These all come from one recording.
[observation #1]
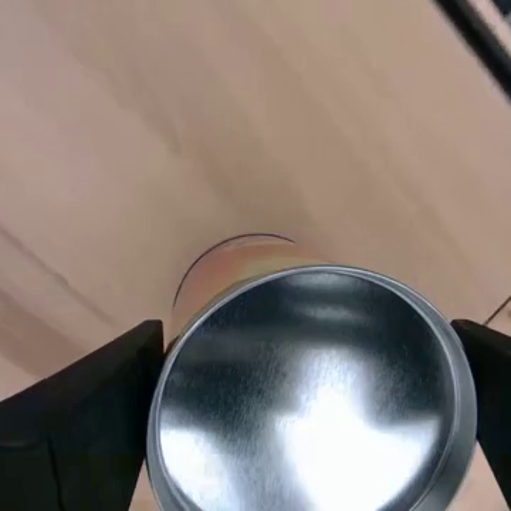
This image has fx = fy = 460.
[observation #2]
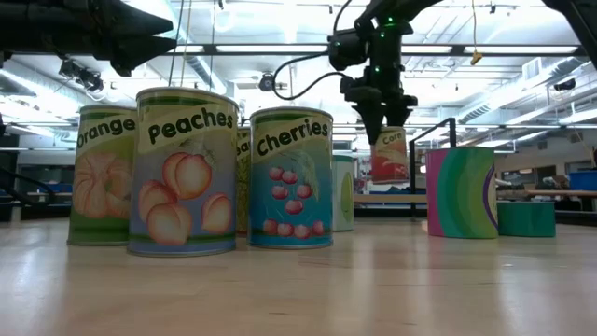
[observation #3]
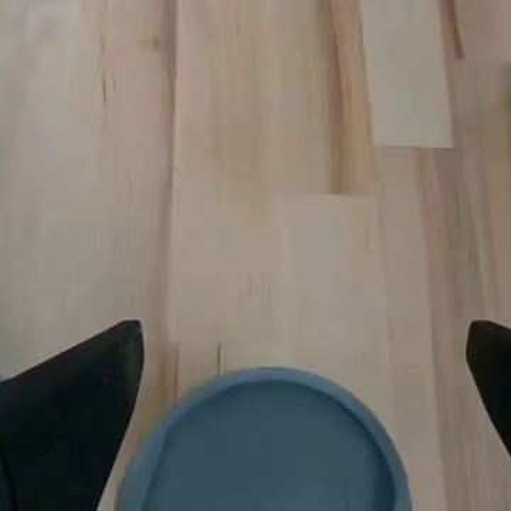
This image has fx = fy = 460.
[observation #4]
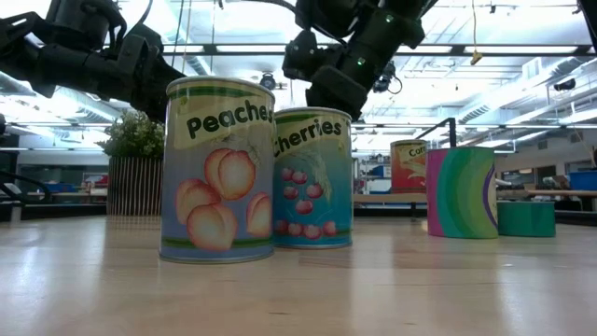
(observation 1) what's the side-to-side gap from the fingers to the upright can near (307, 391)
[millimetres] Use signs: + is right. -3
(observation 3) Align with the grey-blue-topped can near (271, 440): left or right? left
